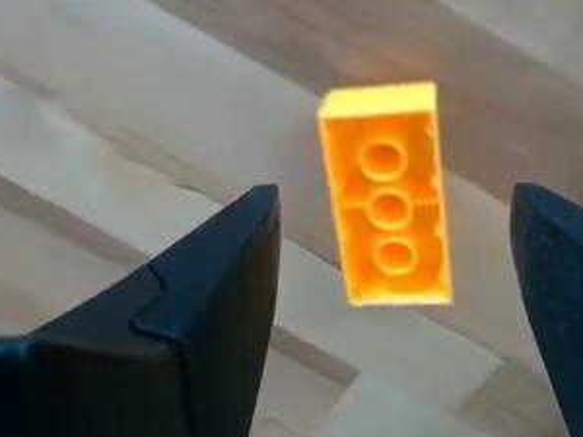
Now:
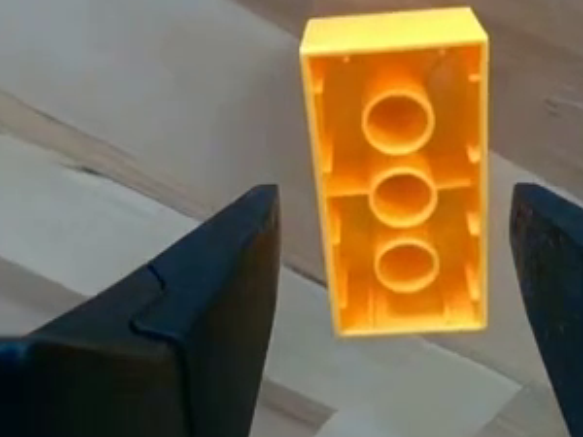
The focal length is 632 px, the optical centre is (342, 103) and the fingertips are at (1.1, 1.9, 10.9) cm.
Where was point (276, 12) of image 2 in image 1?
[308, 82]
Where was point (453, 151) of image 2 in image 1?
[421, 179]
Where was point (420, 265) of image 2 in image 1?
[404, 256]
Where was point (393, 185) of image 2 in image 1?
[383, 201]
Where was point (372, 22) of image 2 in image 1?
[366, 95]
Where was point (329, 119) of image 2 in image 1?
[338, 158]
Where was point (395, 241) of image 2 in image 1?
[386, 240]
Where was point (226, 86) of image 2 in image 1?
[275, 131]
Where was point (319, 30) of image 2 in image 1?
[332, 100]
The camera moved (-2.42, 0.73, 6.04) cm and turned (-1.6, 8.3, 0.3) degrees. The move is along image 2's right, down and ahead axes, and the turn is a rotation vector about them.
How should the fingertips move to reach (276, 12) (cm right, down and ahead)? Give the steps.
Match in image 1: (308, 82)
Lens distortion: small
Corrected for the turn = (308, 82) rotated by (1.6, -8.3, -0.3) degrees = (215, 64)
Disparity in x = 215 - 276 = -61 px
Pixels from centre = 215 - 342 = -127 px
Depth = (focal length × move right - pixels from centre × move ahead) / disparity = (632 × (-2.42) - (-127) × 6.04) / (-61) = (-1529.44 - (-767.08)) / (-61) = -762.36 / (-61) = 12.5 cm
Right of the camera = (x - centre x) × depth / focal length = (276 - 342) × 12.5 / 632 = -1.3 cm
Down from the camera = (y - centre y) × depth / focal length = (12 - 103) × 12.5 / 632 = -1.8 cm
Offset = (right, down, depth) - fingertips = (-1.3, -1.8, 12.5) - (1.1, 1.9, 10.9) = (-2.4, -3.7, 1.6) cm
If I closed now, would that point be between the fingertips? no
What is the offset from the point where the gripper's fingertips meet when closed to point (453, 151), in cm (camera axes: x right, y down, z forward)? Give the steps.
Match in image 1: (421, 179)
Lens distortion: small
Corrected for the turn = (421, 179) rotated by (1.6, -8.3, -0.3) degrees = (329, 160)
Disparity in x = 329 - 453 = -124 px
Pixels from centre = 329 - 342 = -13 px
Depth = (focal length × move right - pixels from centre × move ahead) / disparity = (632 × (-2.42) - (-13) × 6.04) / (-124) = (-1529.44 - (-78.52)) / (-124) = -1450.92 / (-124) = 11.7 cm
Right of the camera = (x - centre x) × depth / focal length = (453 - 342) × 11.7 / 632 = 2.1 cm
Down from the camera = (y - centre y) × depth / focal length = (151 - 103) × 11.7 / 632 = 0.9 cm
Offset = (right, down, depth) - fingertips = (2.1, 0.9, 11.7) - (1.1, 1.9, 10.9) = (1.0, -1.0, 0.8) cm
If I closed now, would that point be between the fingertips? maybe
